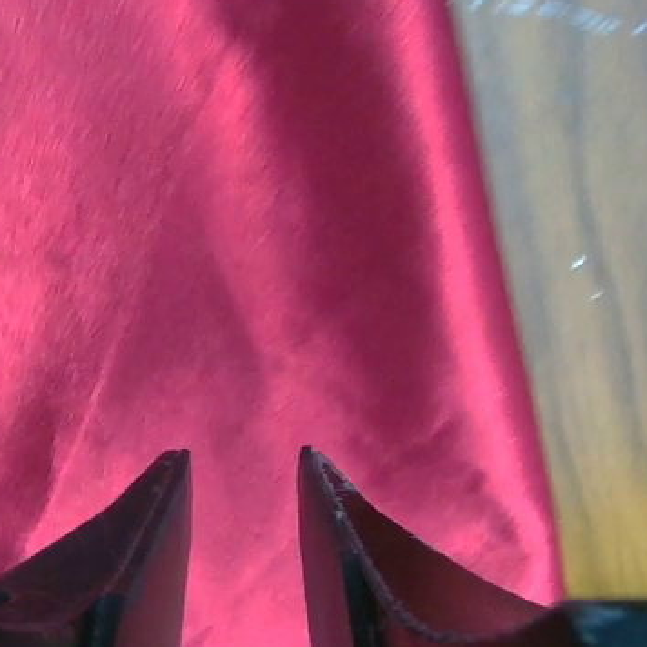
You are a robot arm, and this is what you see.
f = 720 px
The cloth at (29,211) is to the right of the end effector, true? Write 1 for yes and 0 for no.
0
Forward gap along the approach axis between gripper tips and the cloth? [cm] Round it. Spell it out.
four centimetres
